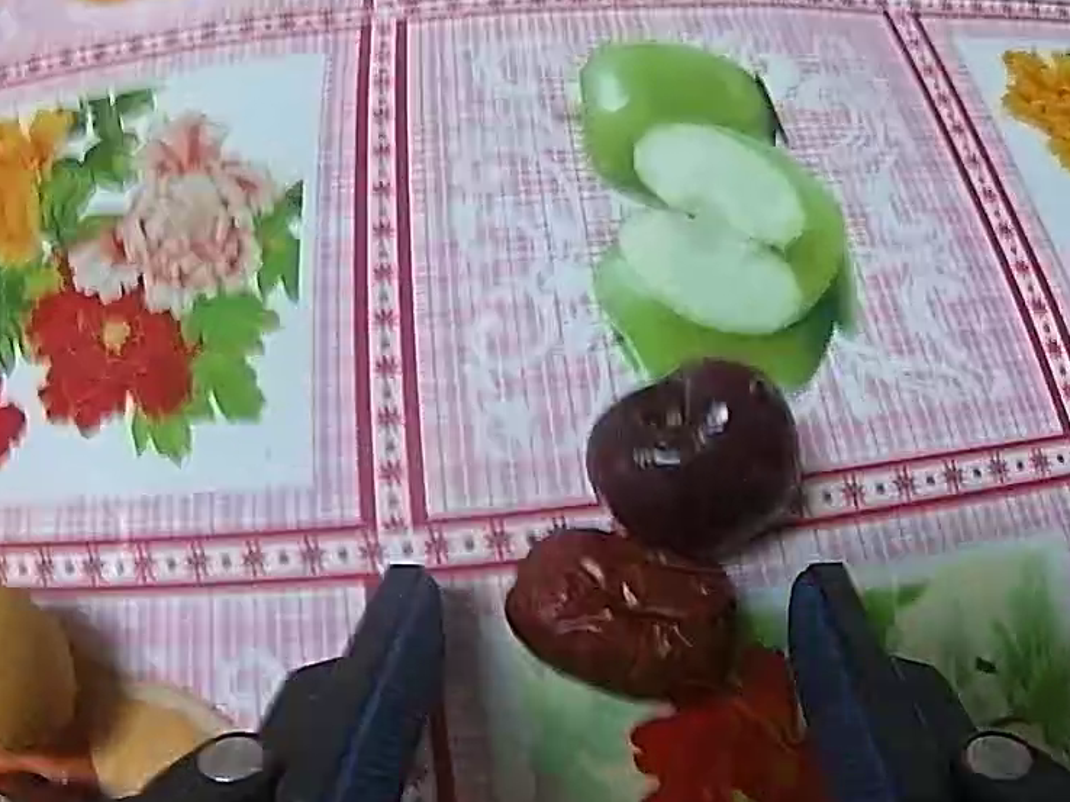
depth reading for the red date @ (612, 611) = 11.2 cm
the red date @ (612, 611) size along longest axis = 3.1 cm
